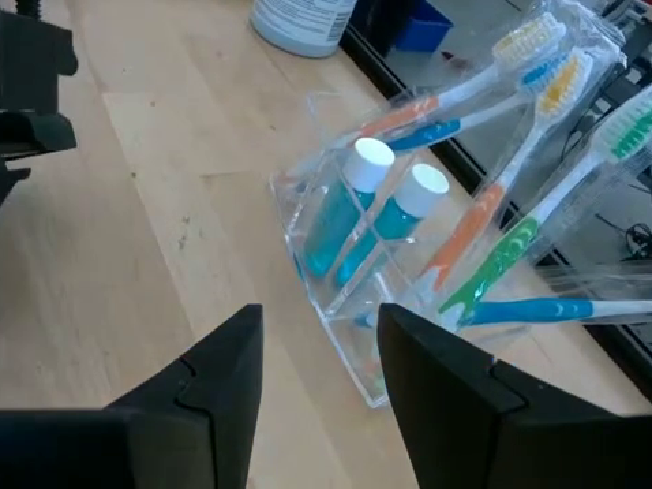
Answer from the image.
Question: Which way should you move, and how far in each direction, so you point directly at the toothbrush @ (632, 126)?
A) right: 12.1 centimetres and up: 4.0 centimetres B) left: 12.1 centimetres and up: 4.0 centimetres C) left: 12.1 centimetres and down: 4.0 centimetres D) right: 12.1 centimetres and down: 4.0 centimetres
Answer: A

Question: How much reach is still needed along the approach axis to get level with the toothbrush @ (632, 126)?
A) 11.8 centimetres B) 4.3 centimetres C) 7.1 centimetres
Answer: C

